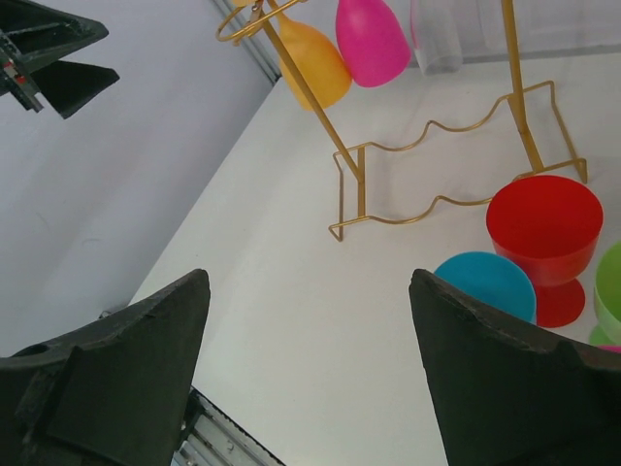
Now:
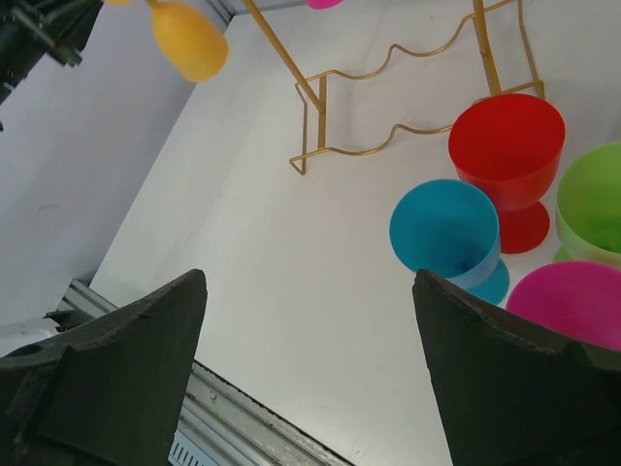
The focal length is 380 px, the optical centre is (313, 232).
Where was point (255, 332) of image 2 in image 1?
[278, 383]
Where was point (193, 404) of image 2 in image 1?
[209, 453]
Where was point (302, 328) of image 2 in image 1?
[326, 384]
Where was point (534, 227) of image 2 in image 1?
[570, 303]
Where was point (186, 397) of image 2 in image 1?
[202, 442]
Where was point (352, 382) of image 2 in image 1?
[375, 447]
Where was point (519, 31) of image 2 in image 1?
[553, 111]
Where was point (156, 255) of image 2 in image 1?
hidden
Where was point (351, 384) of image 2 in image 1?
[374, 449]
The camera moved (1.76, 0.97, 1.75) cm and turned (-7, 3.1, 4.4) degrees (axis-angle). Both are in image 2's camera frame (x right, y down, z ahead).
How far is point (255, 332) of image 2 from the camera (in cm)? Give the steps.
Match in image 1: (278, 383)
Lens distortion: small
Corrected for the turn = (278, 383) rotated by (7, -3.1, -4.4) degrees = (269, 335)
Disparity in x = 269 − 255 = 14 px
Pixels from centre = 269 − 313 = -44 px
Depth = (focal length × move right − pixels from centre × move ahead) ÷ disparity = (380 × 1.76 − (-44) × 1.75) ÷ 14 = (668.8 − (-77)) ÷ 14 = 745.8 ÷ 14 = 53.3 cm
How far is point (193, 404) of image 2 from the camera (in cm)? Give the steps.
Match in image 1: (209, 453)
Lens distortion: small
Corrected for the turn = (209, 453) rotated by (7, -3.1, -4.4) degrees = (209, 405)
Disparity in x = 209 − 193 = 16 px
Pixels from centre = 209 − 313 = -104 px
Depth = (focal length × move right − pixels from centre × move ahead) ÷ disparity = (380 × 1.76 − (-104) × 1.75) ÷ 16 = (668.8 − (-182)) ÷ 16 = 850.8 ÷ 16 = 53.2 cm
